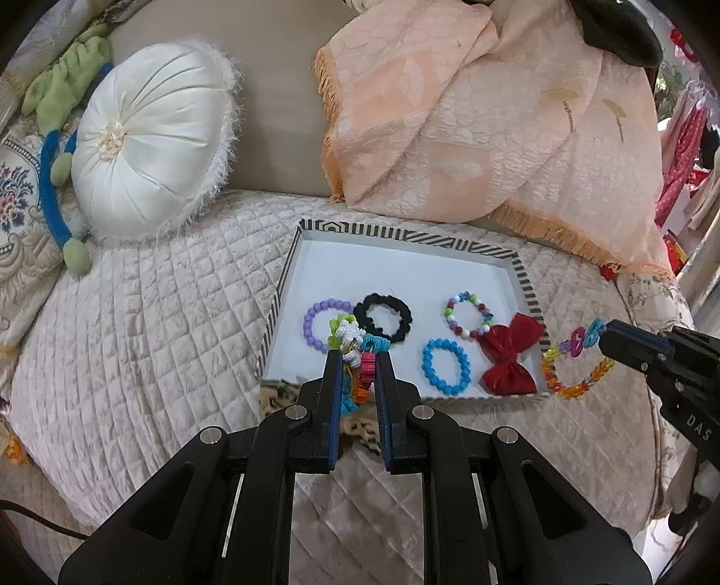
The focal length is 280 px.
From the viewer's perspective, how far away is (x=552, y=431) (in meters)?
0.244

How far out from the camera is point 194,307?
31.0cm

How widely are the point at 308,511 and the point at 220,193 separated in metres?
0.540

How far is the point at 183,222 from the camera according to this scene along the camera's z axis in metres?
0.368

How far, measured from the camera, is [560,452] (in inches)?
8.90

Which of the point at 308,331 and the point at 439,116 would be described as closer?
the point at 308,331

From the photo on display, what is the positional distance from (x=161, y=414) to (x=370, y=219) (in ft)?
1.328

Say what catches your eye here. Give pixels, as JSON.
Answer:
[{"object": "coiled multicolored bracelet", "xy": [356, 356]}]

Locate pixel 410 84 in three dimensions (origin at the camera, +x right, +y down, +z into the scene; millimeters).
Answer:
(78, -300, 308)

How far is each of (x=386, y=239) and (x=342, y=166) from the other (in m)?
0.142

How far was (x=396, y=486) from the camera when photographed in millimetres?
210

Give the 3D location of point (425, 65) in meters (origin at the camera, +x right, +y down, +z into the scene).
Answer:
(0.100, -0.332, 0.291)

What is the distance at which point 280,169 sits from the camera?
0.471 m

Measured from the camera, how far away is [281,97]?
14.61 inches

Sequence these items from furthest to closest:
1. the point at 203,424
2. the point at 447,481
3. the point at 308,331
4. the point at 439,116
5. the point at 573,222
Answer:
the point at 573,222
the point at 439,116
the point at 308,331
the point at 203,424
the point at 447,481

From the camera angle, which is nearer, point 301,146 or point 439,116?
point 439,116

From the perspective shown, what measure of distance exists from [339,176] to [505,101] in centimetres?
30.6

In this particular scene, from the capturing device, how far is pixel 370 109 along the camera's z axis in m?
0.330
